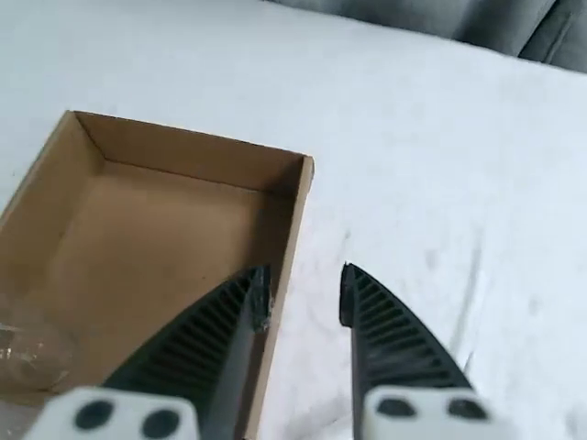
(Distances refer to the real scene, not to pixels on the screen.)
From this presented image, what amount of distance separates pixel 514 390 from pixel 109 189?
293 mm

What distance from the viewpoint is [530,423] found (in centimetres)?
23.8

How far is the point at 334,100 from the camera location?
35.2 cm

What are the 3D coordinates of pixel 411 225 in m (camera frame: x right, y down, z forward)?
(0.078, 0.003, 0.297)

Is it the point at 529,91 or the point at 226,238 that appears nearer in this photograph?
the point at 226,238

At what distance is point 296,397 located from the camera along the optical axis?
0.236m

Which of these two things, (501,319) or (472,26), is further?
(472,26)

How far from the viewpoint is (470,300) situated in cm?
27.3

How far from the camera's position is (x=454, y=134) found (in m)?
0.342

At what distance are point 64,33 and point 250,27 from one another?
16.4 cm

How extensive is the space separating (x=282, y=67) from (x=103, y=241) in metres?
0.210

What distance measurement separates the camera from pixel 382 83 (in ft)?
1.201

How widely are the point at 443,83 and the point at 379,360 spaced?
1.109 feet

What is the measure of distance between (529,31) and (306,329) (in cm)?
34.1

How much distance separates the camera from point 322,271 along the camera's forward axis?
0.274 metres

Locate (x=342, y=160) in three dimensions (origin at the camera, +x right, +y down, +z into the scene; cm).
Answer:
(3.1, -4.6, 32.2)

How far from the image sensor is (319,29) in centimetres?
39.3

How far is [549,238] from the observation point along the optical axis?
0.984 ft

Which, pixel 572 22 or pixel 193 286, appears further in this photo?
pixel 572 22

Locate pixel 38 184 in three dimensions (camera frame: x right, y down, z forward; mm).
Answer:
(-157, -21, 247)

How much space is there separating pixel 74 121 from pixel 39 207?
59 mm
